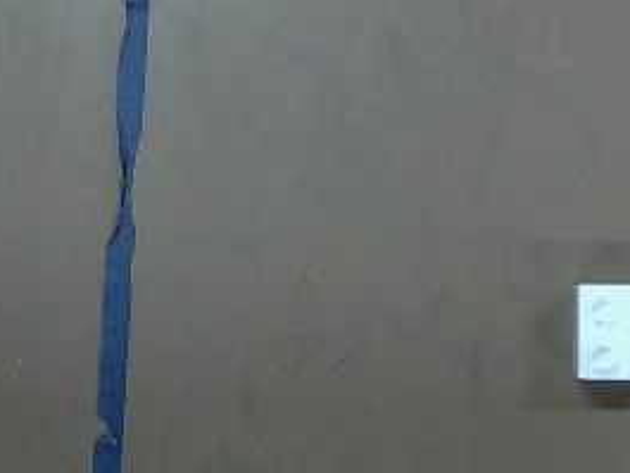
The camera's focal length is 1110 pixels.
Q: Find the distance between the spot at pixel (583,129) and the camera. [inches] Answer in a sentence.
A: The camera is separated from the spot at pixel (583,129) by 15.3 inches.
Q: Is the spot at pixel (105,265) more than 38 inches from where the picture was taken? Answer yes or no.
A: No.
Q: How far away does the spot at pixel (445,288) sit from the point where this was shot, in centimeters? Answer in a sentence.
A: The spot at pixel (445,288) appears at a camera distance of 39.1 centimeters.
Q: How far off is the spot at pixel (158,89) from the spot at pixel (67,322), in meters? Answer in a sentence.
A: A string stretched from the spot at pixel (67,322) to the spot at pixel (158,89) would measure 0.089 meters.
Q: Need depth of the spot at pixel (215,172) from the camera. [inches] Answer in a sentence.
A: The spot at pixel (215,172) appears at a camera distance of 16.0 inches.
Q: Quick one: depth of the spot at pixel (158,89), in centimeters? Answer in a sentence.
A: The estimated depth of the spot at pixel (158,89) from the camera is 41.2 centimeters.
